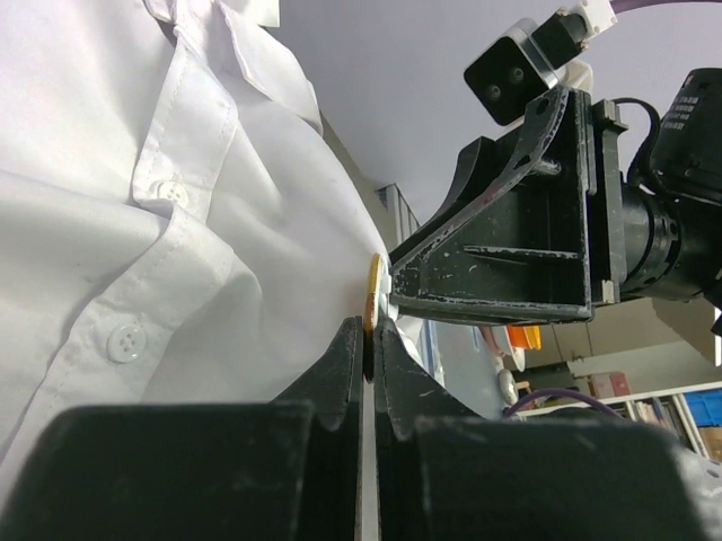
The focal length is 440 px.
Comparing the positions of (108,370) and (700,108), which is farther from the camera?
(700,108)

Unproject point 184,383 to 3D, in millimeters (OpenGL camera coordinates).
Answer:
(-61, -38, -147)

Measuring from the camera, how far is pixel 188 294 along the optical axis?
14.1cm

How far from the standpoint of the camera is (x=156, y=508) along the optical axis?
0.029 m

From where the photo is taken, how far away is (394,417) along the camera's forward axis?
0.070m

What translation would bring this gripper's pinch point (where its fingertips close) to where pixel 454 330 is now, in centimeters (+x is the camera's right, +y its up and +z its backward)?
(11.1, -5.8, -41.9)

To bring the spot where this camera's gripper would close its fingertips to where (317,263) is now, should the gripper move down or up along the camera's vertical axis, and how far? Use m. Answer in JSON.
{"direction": "up", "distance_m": 0.022}

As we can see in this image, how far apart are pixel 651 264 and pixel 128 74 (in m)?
0.244

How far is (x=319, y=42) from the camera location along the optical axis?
0.341 metres

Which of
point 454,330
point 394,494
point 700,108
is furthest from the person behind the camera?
point 454,330

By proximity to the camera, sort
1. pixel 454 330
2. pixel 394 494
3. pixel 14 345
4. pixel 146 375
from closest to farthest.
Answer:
pixel 394 494 → pixel 14 345 → pixel 146 375 → pixel 454 330

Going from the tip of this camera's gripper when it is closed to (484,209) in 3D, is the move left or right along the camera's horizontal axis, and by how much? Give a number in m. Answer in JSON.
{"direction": "right", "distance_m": 0.046}

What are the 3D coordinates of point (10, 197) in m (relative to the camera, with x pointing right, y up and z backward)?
(-0.080, 0.016, -0.098)

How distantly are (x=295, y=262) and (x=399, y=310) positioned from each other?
0.146 feet

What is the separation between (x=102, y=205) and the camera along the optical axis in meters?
0.117

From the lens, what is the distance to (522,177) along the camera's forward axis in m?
0.180

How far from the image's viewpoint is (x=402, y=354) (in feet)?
0.349

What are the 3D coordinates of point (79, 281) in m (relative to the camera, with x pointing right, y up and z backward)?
(-0.079, -0.003, -0.119)

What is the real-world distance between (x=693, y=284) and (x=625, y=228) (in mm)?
69

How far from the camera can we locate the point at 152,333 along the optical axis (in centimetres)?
13.5

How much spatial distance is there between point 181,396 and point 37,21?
4.88 inches

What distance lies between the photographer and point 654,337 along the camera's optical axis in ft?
11.075

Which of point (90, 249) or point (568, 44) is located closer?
point (90, 249)

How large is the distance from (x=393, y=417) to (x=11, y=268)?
0.327 ft

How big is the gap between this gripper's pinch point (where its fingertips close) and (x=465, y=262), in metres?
0.050

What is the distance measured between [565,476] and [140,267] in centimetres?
12.6

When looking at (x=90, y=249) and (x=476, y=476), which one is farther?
(x=90, y=249)
